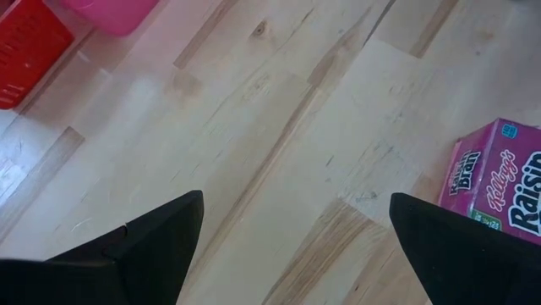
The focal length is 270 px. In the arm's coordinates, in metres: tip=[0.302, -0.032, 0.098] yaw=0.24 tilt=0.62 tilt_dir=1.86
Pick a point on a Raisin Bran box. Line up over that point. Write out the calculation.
Raisin Bran box: pixel (499, 178)
Going straight down, the gripper lands at: (291, 216)
Error right in the picture ≈ 0.118 m
Error up in the picture ≈ 0.018 m
Picture right, in the arm's axes = (cos(yaw), sin(yaw)) = (cos(0.24), sin(0.24)) = (0.971, 0.238)
Picture up, in the arm's axes = (-sin(yaw), cos(yaw)) = (-0.238, 0.971)
Move = error right * picture right + error up * picture up = 0.118 * (0.971, 0.238) + 0.018 * (-0.238, 0.971) = (0.110, 0.046) m
New position = tip + move = (0.302, -0.032) + (0.110, 0.046) = (0.412, 0.014) m
Length of the move = sqrt(0.110^2 + 0.046^2) = 0.119 m
Already lined up (within 0.02 m)? 0.119 >= 0.02, so no
